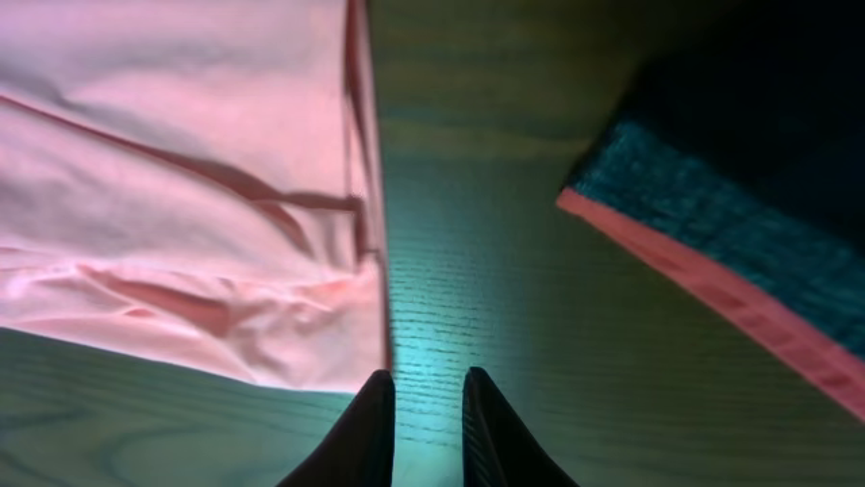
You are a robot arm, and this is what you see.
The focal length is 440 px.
left/right shift for the hemmed pink cloth at pixel 773,325 (cm) = 16 to the right
forward TCP travel left to the hemmed pink cloth at pixel 773,325 (cm) = 10
